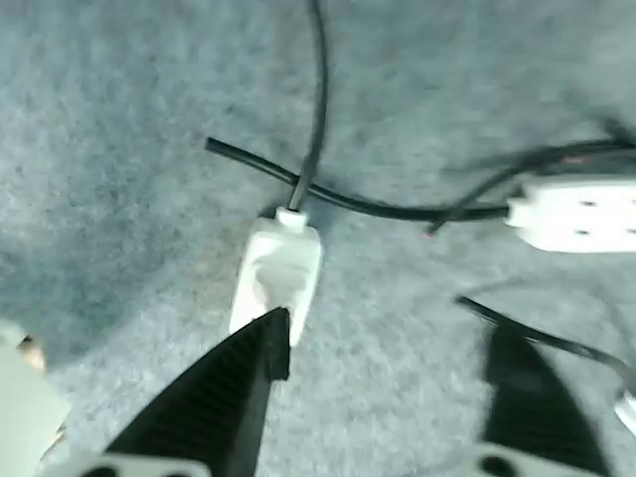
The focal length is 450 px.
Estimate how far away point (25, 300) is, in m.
0.186
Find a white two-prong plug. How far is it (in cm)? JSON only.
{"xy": [283, 253], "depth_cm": 17.1}
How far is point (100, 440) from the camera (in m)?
0.218
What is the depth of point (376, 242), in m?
0.193
